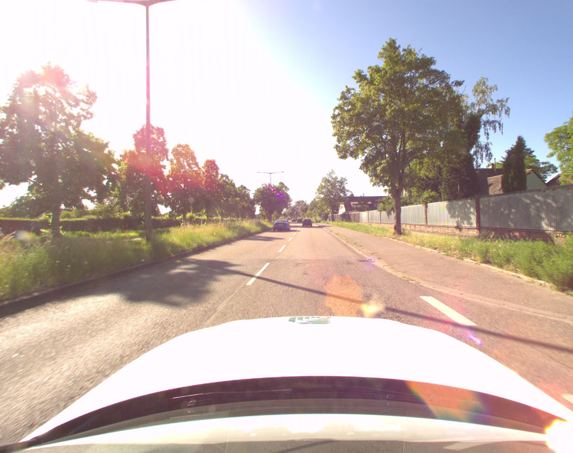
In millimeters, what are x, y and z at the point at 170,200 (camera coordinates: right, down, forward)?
(-18843, -4267, 44630)

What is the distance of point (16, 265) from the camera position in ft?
20.5

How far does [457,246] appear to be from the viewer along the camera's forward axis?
897 centimetres

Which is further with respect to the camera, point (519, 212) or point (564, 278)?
point (519, 212)

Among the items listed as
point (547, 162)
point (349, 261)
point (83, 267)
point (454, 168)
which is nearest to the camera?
point (83, 267)

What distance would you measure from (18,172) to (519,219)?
104 feet

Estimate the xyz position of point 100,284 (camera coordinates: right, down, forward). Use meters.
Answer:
(-4.49, 1.38, 6.83)

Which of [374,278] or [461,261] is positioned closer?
[374,278]

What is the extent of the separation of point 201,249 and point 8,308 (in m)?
8.07

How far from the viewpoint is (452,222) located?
51.3 feet

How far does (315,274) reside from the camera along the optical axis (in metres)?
7.24

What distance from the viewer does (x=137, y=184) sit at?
3487 cm

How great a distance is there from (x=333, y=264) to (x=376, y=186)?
8.31m

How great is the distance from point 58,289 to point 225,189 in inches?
2199

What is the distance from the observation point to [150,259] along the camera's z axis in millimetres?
9290

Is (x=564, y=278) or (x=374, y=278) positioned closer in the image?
(x=564, y=278)

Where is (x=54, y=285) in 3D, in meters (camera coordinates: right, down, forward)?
(-4.90, 1.23, 6.02)

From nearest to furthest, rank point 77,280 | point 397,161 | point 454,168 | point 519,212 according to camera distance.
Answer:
point 77,280
point 519,212
point 397,161
point 454,168

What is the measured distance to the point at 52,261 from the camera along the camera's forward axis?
22.0ft

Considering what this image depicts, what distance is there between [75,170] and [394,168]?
82.0ft

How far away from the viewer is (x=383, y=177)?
15.4 m

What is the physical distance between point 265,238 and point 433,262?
14.0m

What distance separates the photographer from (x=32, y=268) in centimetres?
614
